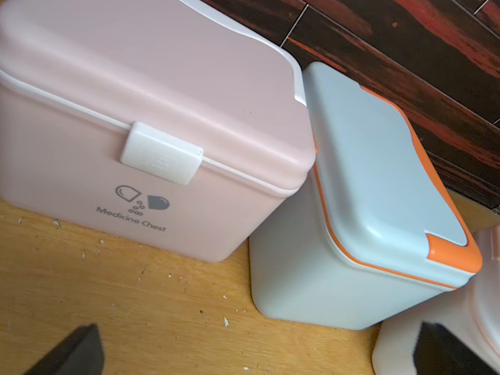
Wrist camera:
What is the distance between the camera and the lid at column 395, row 223, in mm? No need to be exact. -> 241 mm from the camera.
What is the distance between the camera and the white latch at column 157, row 152, in mm? No need to be exact. -> 207 mm from the camera.
